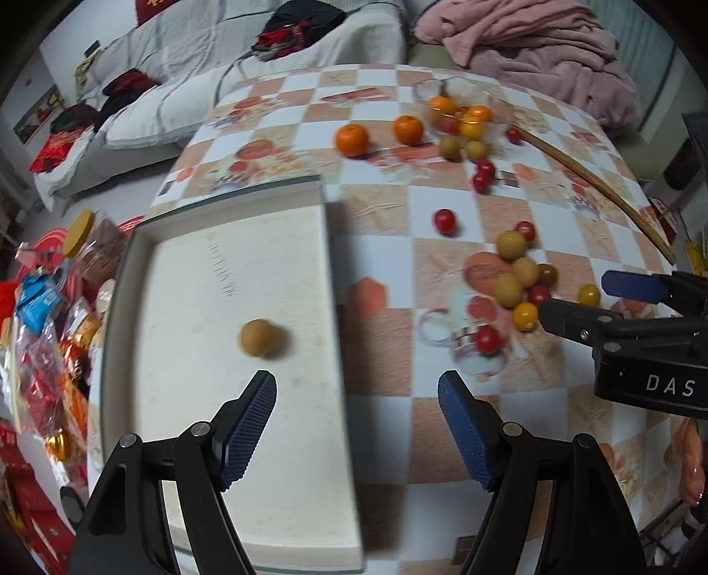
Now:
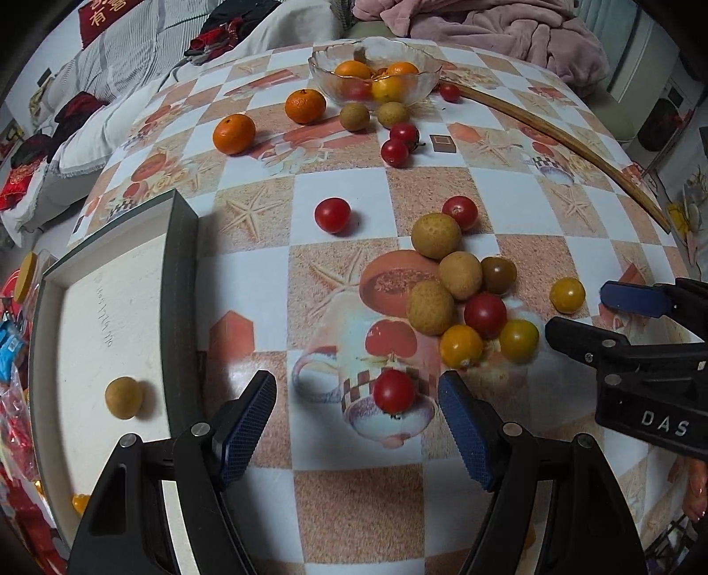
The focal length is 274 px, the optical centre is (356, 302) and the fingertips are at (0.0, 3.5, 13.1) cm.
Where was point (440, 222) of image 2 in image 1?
[516, 236]
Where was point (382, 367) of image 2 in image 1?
[477, 325]
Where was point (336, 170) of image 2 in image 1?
[439, 187]
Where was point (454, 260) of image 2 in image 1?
[523, 262]
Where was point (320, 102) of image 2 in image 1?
[421, 130]
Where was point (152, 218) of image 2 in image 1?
[289, 193]
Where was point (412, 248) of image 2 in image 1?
[495, 252]
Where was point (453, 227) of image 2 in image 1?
[522, 241]
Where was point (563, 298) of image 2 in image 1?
[585, 297]
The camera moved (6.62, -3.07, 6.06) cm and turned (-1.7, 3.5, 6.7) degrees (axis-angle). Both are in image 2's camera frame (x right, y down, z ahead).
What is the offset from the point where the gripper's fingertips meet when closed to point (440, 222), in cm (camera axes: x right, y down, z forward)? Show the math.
Same point in image 1: (516, 236)
Lens distortion: too large to triangulate
Depth by eye: about 13.4 cm
Right of the camera: about 4.4 cm
Down from the camera: about -4.2 cm
From the fingertips = (right, down, depth) - fingertips = (4.4, -4.2, 13.4) - (0.0, 3.5, 13.1) = (4.4, -7.7, 0.3) cm
Between the fingers? no
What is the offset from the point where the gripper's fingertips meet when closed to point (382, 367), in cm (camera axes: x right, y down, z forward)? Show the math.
Same point in image 1: (477, 325)
Lens distortion: too large to triangulate
Depth by eye: about 13.4 cm
Right of the camera = (x - centre x) * depth / focal length = (382 - 356) * 13.4 / 274 = 1.3 cm
Down from the camera = (y - centre y) * depth / focal length = (367 - 302) * 13.4 / 274 = 3.2 cm
From the fingertips = (right, down, depth) - fingertips = (1.3, 3.2, 13.4) - (0.0, 3.5, 13.1) = (1.3, -0.3, 0.3) cm
Between the fingers? yes
